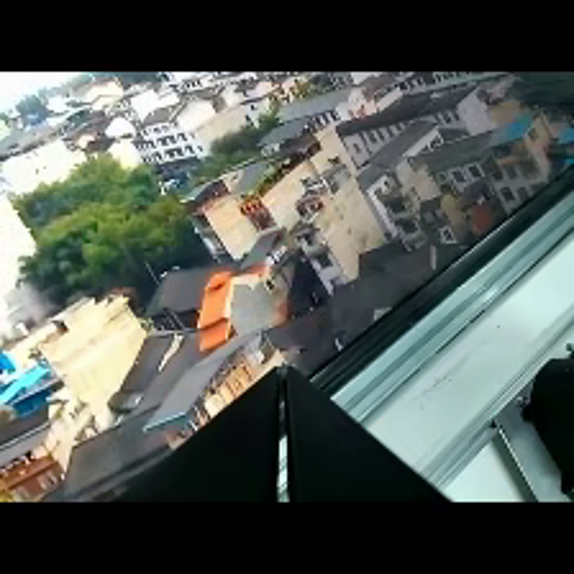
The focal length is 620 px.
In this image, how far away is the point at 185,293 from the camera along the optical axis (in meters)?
0.474

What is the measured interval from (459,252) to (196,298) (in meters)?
0.297

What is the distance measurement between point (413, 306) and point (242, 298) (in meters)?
0.187

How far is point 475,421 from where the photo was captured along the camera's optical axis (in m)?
0.622

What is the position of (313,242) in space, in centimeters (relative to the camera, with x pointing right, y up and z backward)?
(4.1, 4.8, -54.1)

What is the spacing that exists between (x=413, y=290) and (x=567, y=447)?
0.744 ft

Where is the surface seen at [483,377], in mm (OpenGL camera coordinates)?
(222, -83, -632)

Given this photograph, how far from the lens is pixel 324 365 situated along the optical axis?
538mm

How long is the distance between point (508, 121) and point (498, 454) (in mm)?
360

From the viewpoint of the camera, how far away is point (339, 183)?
560mm

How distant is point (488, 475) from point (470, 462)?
0.093 ft

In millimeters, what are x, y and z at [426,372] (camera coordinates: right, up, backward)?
(155, -74, -598)

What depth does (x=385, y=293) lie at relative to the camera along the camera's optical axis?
57.7 cm

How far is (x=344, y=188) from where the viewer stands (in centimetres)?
56.3

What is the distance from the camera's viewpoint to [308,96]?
55.3cm

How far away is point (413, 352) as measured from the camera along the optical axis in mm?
591

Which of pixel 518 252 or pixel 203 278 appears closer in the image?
pixel 203 278

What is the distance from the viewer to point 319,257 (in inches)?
21.35

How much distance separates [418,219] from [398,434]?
0.685 ft
